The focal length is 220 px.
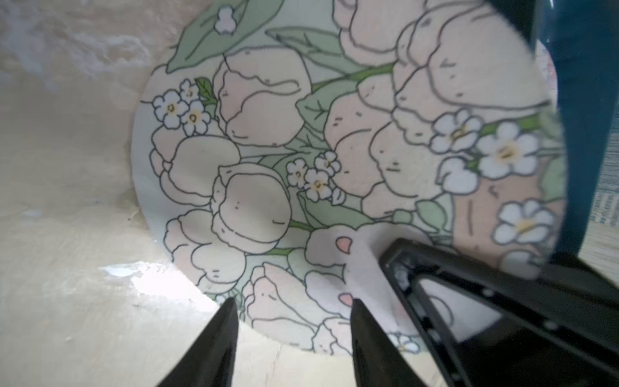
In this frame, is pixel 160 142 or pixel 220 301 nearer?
pixel 160 142

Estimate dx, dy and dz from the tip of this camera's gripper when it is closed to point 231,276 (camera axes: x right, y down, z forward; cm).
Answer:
(-4.1, -0.2, 3.2)

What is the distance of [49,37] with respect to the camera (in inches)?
3.40

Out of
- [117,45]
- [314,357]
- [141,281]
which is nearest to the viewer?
[117,45]

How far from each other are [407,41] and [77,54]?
0.447 ft

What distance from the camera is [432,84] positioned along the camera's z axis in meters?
0.084

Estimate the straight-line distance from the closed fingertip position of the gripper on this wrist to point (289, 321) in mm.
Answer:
41

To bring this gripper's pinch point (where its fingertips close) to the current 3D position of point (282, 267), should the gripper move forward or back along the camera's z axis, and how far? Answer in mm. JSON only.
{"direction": "forward", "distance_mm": 28}

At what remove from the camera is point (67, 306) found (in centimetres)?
10.5

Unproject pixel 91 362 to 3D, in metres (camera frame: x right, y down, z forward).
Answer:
(-0.111, 0.087, 0.115)

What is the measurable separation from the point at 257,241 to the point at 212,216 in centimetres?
2.8

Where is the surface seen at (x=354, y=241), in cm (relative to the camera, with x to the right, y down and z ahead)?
(2.8, 2.6, 11.3)

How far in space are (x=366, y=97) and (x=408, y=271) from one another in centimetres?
7.1

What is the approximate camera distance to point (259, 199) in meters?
0.118

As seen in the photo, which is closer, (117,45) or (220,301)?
(117,45)

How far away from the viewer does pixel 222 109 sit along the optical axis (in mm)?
109

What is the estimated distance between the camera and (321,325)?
126 mm

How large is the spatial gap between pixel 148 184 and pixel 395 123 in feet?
0.400

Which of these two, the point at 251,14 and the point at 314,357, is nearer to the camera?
the point at 251,14

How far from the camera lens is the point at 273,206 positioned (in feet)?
0.386

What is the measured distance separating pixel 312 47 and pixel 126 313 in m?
0.160

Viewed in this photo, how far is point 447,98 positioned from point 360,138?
3.5 cm

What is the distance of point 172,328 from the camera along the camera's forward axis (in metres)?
0.131

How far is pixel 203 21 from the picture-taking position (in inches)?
4.07

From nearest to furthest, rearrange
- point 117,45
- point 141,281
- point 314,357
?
point 117,45
point 141,281
point 314,357

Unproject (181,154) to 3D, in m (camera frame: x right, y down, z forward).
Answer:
(-0.061, -0.016, 0.112)

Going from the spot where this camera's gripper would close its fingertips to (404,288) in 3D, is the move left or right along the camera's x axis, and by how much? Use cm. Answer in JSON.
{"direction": "right", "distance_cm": 4.4}
